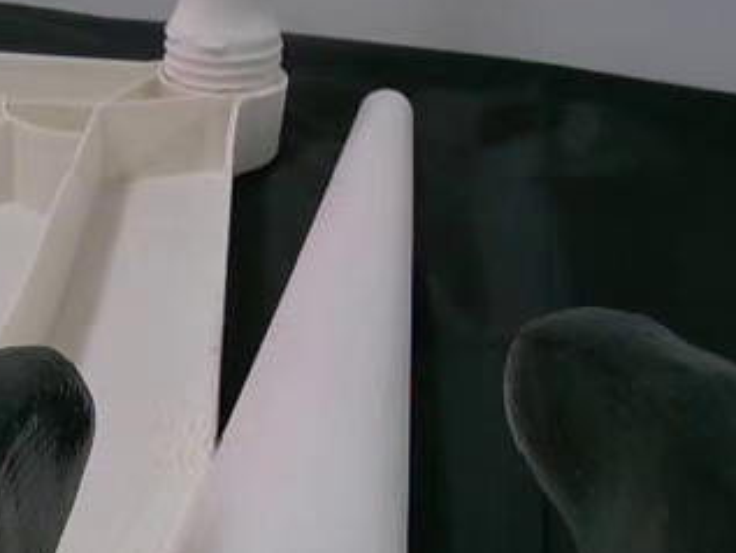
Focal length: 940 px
Which object, the surface at x=386, y=214 or the surface at x=22, y=96, has more distance to the camera?

The surface at x=22, y=96

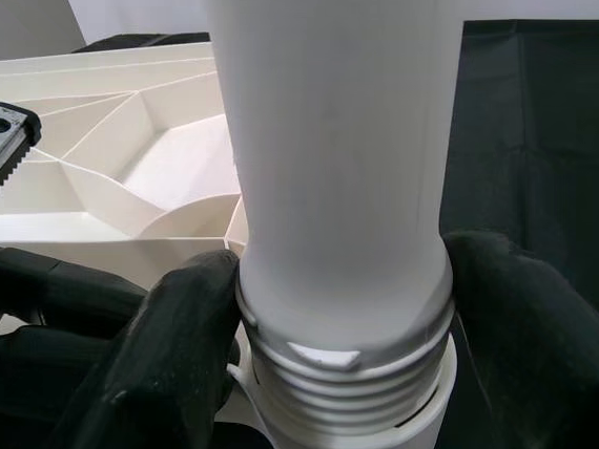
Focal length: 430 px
Which object, the surface at x=253, y=388 or the surface at x=540, y=86, has more distance to the camera?

The surface at x=540, y=86

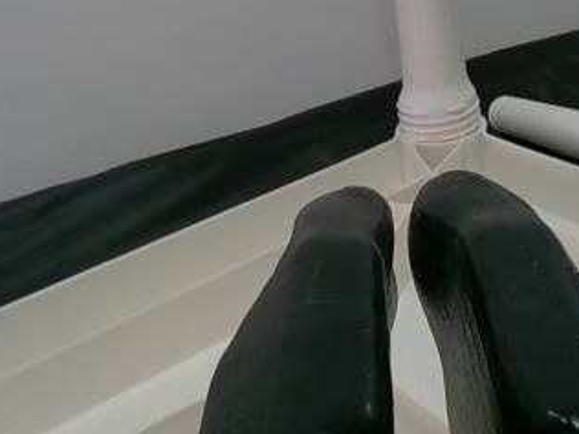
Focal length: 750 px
Which object, the surface at x=255, y=365 or the surface at x=0, y=198, has more distance to the camera?

The surface at x=0, y=198

